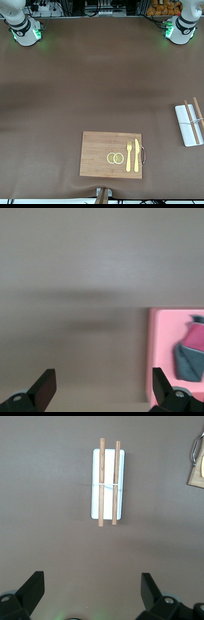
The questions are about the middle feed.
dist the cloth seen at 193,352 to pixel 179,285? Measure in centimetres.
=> 20.9
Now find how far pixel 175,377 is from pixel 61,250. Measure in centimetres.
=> 53.7
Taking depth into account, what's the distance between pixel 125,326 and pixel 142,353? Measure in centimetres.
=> 10.7
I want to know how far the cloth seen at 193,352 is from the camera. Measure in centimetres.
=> 47.4
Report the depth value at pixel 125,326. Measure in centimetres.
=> 50.8
